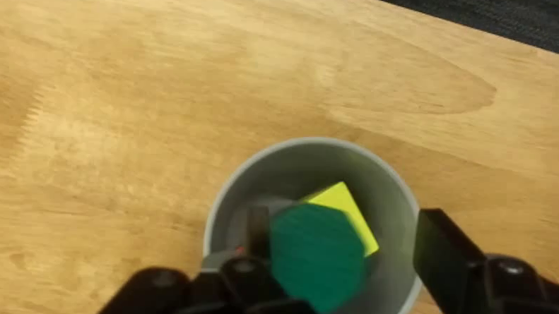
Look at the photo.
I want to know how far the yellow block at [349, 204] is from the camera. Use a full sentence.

The depth of the yellow block at [349, 204] is 213mm.

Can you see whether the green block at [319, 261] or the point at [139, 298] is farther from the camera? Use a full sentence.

In this photo, of the green block at [319, 261] and the point at [139, 298], the more distant one is the green block at [319, 261].

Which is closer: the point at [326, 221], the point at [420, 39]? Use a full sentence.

Weighing the point at [326, 221] against the point at [420, 39] for camera distance, the nearer is the point at [326, 221].

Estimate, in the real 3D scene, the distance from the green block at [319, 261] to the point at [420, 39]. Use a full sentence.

The 3D distance between the green block at [319, 261] and the point at [420, 39] comes to 144mm.

